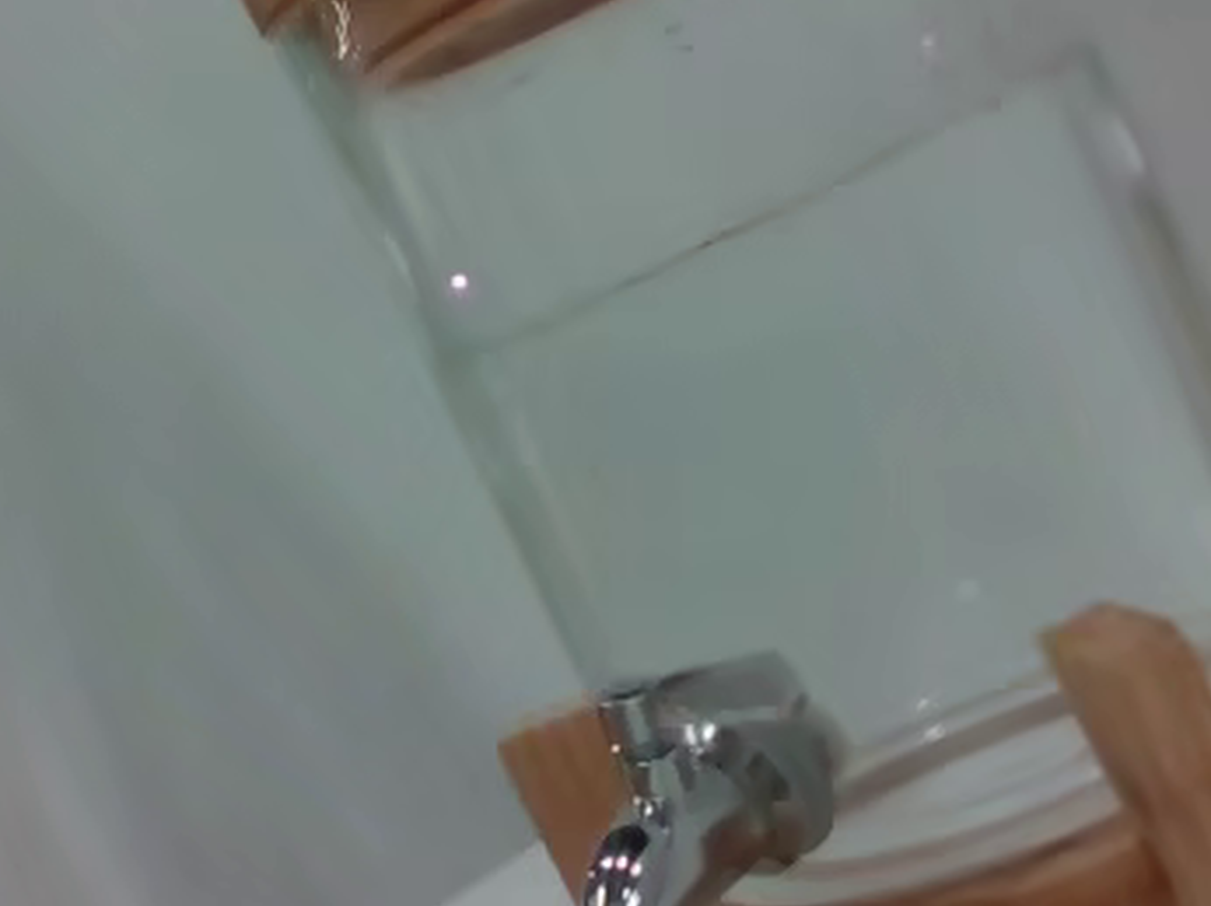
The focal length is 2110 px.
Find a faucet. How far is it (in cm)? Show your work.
Position in the image: (729, 757)
Endpoints: (614, 827), (816, 845)
Size in the image = √((816 − 614)² + (845 − 827)²) = 203 px
Physical size ≈ 3.9 cm
Distance = focal length × physical size ÷ size in the image = 2110 × 3.9 ÷ 203 = 40.5 cm
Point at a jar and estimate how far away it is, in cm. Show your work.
Position in the image: (841, 372)
Endpoints: (448, 403), (1118, 108)
Size in the image = √((1118 − 448)² + (403 − 108)²) = 732 px
Physical size ≈ 14.0 cm
Distance = focal length × physical size ÷ size in the image = 2110 × 14.0 ÷ 732 = 40.4 cm
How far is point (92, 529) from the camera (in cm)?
112.7
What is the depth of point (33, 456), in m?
1.15
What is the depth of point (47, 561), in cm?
118.1
